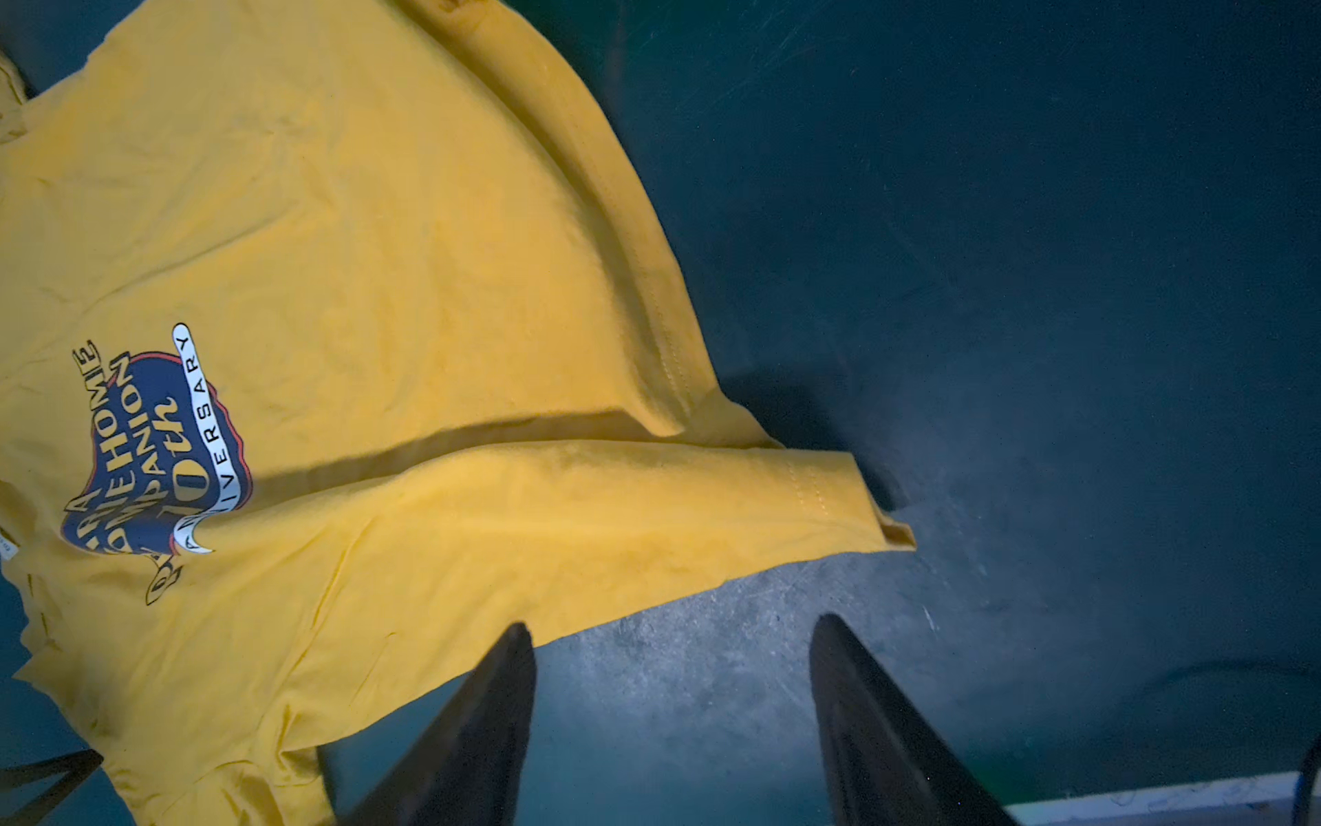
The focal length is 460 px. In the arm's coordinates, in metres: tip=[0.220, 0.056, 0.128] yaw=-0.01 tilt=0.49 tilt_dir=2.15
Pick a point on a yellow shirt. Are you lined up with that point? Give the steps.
Yellow shirt: at (369, 422)
Where the gripper would land: (721, 511)
Offset right in the picture ≈ -0.197 m
Offset up in the picture ≈ 0.024 m
Picture right, in the arm's axes = (cos(yaw), sin(yaw)) = (cos(-0.01), sin(-0.01)) = (1.000, -0.010)
Picture up, in the arm's axes = (-sin(yaw), cos(yaw)) = (0.010, 1.000)
Move = offset right × picture right + offset up × picture up = -0.197 × (1.000, -0.010) + 0.024 × (0.010, 1.000) = (-0.197, 0.026) m
Target = tip + move = (0.220, 0.056) + (-0.197, 0.026) = (0.023, 0.082) m
Length of the move = √((-0.197)² + 0.026²) = 0.199 m
Lined up (within 0.02 m)? 0.199 ≥ 0.02, so no
